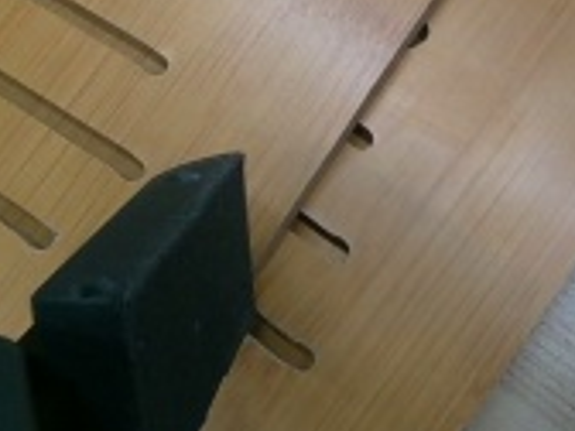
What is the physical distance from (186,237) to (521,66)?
61 mm

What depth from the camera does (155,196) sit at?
0.08 m

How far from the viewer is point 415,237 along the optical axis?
0.348ft

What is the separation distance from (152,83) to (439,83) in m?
0.04

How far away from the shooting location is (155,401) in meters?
0.07

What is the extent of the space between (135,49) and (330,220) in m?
0.04

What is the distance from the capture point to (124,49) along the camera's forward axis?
4.90 inches

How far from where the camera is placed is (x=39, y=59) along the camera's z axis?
127 millimetres

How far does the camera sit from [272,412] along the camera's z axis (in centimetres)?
10.6

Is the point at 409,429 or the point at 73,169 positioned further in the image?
the point at 73,169

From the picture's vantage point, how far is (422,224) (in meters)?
0.11

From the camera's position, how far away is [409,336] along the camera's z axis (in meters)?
0.10

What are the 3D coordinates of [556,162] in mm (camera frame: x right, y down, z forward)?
(39, -8, 103)

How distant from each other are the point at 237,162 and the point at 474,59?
0.04 m

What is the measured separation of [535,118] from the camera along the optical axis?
0.10 metres

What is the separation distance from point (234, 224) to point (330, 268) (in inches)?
1.03

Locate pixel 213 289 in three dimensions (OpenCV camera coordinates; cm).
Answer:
(-0.7, 0.7, 8.0)

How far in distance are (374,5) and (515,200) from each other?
38 mm

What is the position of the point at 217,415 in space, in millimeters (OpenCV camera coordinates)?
(-9, 27, 108)

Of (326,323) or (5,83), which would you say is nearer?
(326,323)
